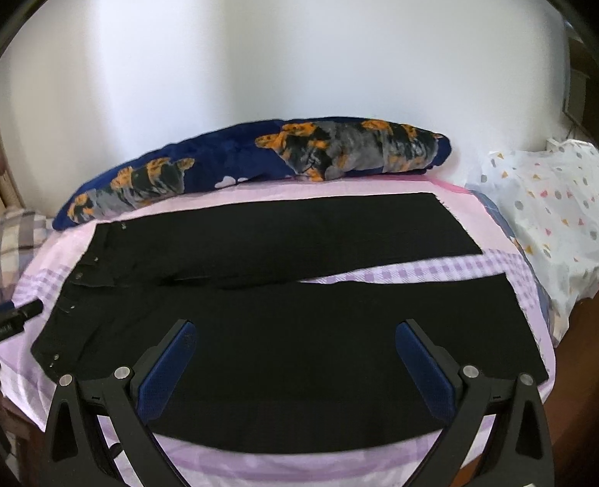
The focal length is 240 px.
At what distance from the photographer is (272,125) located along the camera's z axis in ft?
1.46

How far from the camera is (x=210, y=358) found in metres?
0.22

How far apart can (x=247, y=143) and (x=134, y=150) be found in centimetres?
38.5

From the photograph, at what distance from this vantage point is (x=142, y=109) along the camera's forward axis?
0.45 metres

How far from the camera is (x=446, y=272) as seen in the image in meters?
0.30

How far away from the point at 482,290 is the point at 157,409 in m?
0.38

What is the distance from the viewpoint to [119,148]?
1.668 feet

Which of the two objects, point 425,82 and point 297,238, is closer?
point 297,238

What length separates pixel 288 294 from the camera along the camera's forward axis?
28.5 cm

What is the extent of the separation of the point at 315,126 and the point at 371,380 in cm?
44.1

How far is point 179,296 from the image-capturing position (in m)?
0.28

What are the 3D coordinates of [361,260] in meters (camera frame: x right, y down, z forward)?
(0.087, 0.024, 0.327)

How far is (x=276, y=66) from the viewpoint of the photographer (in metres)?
0.43

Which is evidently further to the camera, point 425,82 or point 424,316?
point 425,82

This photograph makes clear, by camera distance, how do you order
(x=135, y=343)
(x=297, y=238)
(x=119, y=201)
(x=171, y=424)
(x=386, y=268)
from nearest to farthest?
1. (x=171, y=424)
2. (x=135, y=343)
3. (x=386, y=268)
4. (x=297, y=238)
5. (x=119, y=201)

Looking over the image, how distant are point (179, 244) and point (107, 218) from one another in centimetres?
30.2

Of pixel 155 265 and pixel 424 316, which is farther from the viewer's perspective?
pixel 155 265

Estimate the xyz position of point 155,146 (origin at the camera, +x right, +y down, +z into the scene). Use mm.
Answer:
(-396, -272, 530)

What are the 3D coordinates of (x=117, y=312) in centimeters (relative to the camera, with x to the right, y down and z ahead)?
(-25.7, 9.4, 25.2)

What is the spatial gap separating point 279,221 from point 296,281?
5.31 inches

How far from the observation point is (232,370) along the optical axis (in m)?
0.21

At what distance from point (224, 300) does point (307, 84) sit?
499 mm

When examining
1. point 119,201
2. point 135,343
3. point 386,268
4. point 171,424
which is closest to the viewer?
point 171,424
